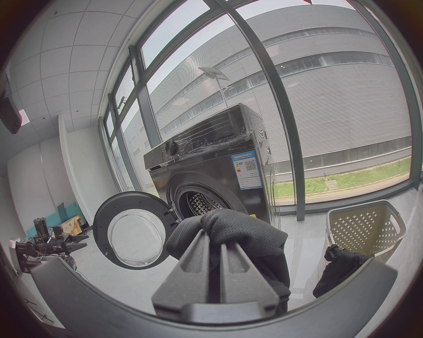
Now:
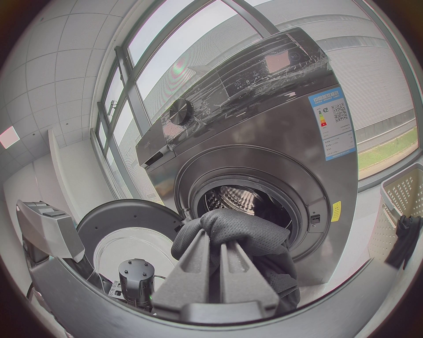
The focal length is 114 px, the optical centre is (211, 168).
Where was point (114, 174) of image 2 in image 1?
[117, 163]
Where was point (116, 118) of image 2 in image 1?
[125, 112]
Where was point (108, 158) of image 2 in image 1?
[113, 146]
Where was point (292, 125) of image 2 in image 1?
[222, 169]
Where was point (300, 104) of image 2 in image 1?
[226, 159]
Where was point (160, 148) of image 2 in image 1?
[159, 163]
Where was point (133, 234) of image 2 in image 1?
[138, 213]
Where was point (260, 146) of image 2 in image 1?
[207, 175]
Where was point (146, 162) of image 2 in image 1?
[150, 168]
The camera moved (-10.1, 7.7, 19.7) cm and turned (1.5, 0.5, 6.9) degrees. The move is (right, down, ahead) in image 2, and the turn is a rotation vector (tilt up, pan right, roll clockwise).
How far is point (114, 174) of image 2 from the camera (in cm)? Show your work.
Match in image 1: (117, 163)
Lens distortion: too large to triangulate
Depth ≈ 267.4 cm
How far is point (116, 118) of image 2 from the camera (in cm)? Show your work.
Match in image 1: (125, 112)
Lens distortion: too large to triangulate
Depth ≈ 163.7 cm
